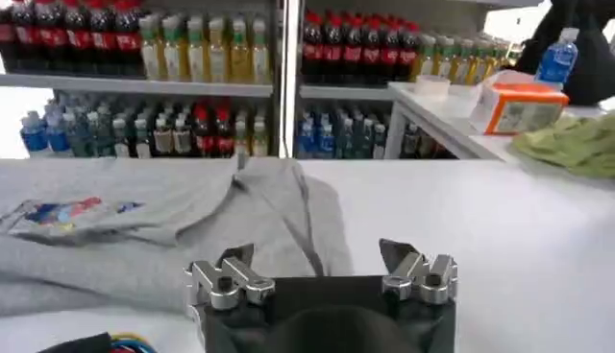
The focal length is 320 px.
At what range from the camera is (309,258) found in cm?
29.6

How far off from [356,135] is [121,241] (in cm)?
107.6

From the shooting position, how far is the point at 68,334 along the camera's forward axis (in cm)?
21.3

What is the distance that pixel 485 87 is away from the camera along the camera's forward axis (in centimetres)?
66.8

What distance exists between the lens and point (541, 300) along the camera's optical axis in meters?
0.274

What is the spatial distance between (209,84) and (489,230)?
99.5cm

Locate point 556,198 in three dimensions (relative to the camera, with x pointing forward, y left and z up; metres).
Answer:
(0.438, -0.342, -0.022)

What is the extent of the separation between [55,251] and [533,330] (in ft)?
1.319

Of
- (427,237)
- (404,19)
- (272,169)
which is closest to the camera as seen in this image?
(427,237)

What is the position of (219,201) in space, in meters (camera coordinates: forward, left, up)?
(0.360, 0.104, -0.022)

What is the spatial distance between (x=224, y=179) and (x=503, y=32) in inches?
63.10

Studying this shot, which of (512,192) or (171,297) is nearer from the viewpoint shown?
(171,297)

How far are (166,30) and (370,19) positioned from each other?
0.742 m

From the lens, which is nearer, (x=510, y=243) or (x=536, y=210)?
(x=510, y=243)

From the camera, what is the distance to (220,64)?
1.087m

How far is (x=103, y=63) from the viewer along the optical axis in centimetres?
104.6

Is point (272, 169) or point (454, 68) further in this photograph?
point (454, 68)

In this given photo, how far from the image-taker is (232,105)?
1.311 m

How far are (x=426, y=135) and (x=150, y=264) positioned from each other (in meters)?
1.232

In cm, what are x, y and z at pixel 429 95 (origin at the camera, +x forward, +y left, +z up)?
(92.3, -34.3, 25.4)

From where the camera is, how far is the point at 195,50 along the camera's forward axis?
105.7cm

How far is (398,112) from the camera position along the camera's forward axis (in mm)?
1052

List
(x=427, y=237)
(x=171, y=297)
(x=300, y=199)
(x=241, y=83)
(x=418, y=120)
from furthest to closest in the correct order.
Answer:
(x=241, y=83) > (x=418, y=120) > (x=300, y=199) > (x=427, y=237) > (x=171, y=297)
